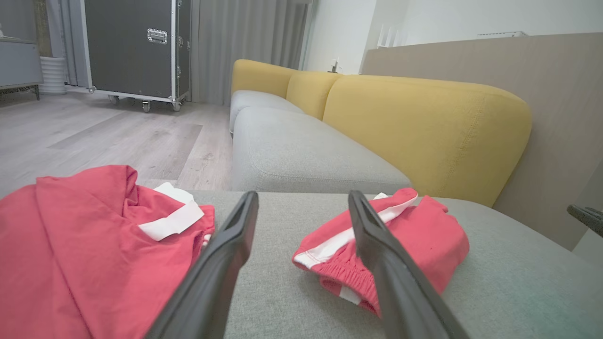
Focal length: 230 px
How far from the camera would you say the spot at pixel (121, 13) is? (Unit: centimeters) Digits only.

181.6

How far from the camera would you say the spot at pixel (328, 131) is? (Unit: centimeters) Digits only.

115.2

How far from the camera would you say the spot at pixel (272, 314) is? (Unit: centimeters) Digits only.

19.7

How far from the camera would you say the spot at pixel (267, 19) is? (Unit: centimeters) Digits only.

307.1

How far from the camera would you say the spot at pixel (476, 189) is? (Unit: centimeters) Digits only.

75.9

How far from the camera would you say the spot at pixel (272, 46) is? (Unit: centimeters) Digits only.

322.7

